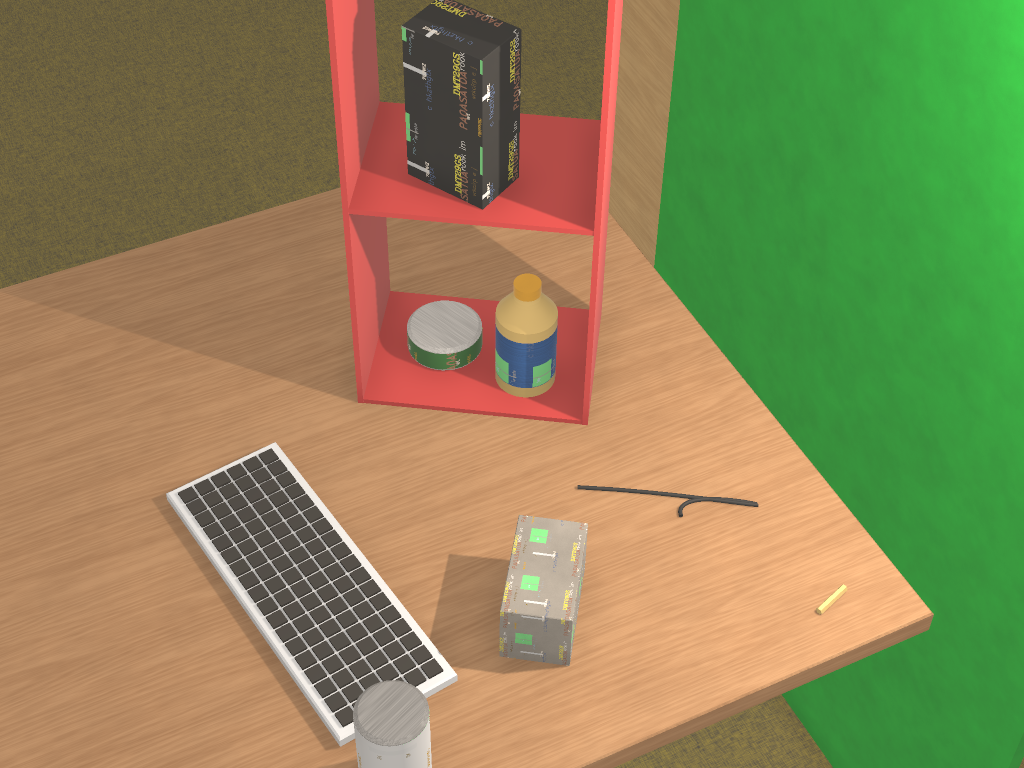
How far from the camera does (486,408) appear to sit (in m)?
1.862

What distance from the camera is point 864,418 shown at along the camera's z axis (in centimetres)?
210.3

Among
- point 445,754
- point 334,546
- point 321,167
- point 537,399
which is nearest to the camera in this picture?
point 445,754

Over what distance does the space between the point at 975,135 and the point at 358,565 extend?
76.2 centimetres

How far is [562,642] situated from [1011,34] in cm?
72.2

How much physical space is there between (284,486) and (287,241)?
1.326ft

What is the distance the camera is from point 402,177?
5.589ft

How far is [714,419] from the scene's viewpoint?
1.863m

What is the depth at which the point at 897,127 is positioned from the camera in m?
1.836

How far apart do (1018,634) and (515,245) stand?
29.35 inches

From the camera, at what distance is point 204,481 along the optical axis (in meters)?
1.771

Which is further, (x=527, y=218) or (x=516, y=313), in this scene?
(x=516, y=313)

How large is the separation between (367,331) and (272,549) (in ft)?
0.920

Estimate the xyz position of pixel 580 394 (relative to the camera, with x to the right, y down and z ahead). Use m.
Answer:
(0.076, 0.012, 1.878)

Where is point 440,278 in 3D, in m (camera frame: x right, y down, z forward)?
(-0.085, -0.126, 2.014)

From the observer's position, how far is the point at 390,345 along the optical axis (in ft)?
6.323

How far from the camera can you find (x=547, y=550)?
5.378 ft

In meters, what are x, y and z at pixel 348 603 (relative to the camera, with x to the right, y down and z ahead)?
(-0.161, 0.217, 1.667)

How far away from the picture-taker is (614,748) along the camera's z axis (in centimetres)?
157.5

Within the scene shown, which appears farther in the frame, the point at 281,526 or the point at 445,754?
the point at 281,526

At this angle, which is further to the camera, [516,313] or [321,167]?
[321,167]

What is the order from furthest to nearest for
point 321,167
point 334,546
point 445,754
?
1. point 321,167
2. point 334,546
3. point 445,754

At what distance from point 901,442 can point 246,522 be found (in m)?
0.807
